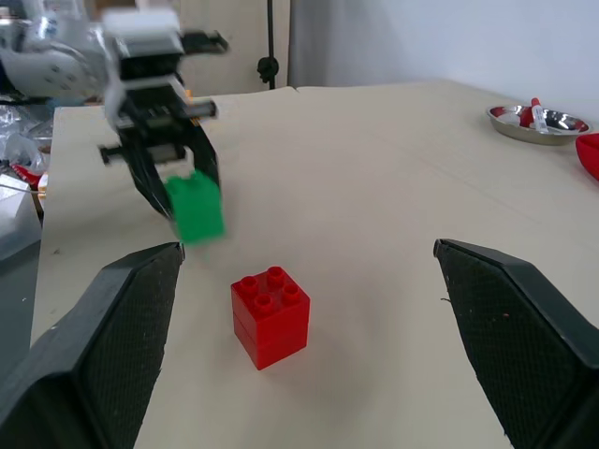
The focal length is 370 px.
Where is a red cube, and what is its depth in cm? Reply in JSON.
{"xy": [270, 315], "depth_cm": 19.1}
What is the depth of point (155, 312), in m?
0.081
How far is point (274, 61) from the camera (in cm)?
108.7
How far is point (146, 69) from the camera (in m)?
0.252
